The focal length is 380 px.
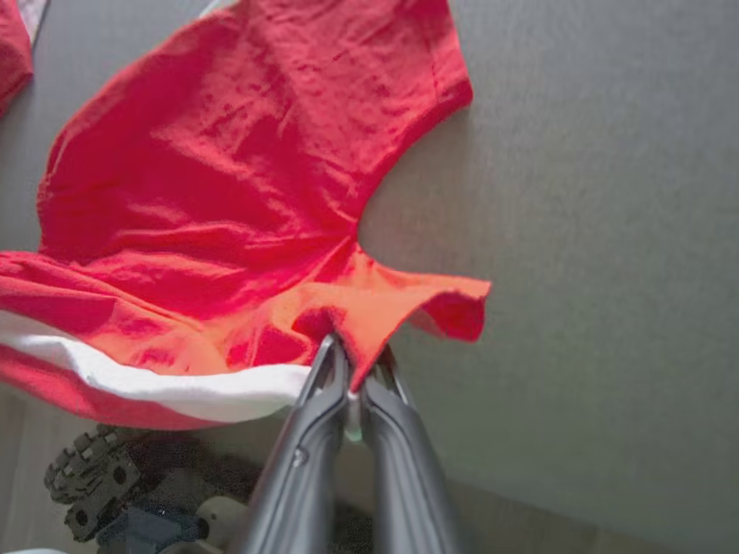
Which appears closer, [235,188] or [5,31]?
[235,188]

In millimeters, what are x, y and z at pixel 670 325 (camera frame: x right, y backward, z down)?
(151, -197, 25)

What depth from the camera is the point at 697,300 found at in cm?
19.5

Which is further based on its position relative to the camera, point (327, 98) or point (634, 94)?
point (327, 98)

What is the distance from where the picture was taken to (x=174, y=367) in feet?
0.573

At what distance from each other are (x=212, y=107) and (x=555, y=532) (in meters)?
0.349

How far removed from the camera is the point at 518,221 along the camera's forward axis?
217 mm

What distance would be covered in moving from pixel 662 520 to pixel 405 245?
0.197 meters

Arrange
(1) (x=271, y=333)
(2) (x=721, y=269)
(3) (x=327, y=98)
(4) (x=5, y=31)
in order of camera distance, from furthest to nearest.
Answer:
(4) (x=5, y=31) → (3) (x=327, y=98) → (2) (x=721, y=269) → (1) (x=271, y=333)

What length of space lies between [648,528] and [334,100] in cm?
30.4

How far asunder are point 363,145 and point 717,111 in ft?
0.624

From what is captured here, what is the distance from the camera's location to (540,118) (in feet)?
0.720

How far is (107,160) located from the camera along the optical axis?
26.1cm

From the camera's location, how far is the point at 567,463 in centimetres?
21.0

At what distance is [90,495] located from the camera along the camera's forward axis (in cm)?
56.4

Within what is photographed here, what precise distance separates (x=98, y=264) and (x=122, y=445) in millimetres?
457

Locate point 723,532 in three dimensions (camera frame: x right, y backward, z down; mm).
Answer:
(177, -189, 128)

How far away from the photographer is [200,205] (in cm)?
26.1

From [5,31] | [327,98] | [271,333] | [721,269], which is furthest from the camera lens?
[5,31]

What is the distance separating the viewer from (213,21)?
262mm

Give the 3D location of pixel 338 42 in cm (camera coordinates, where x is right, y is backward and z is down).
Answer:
(-2.1, -25.6, -16.0)

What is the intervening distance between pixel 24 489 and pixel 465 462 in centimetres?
124.6
